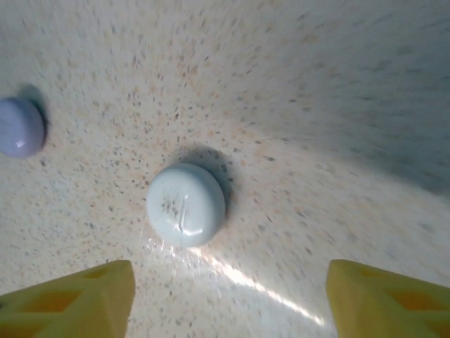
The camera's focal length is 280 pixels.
Where's the purple charging case at (20, 127) relative to the claw, left or right? left
From the jaws, how far left or right is the white charging case at (185, 205)? (Unit: millimeters) left by 23 mm
What's the depth to the purple charging case at (20, 127)? (Unit: millimeters) 207 mm
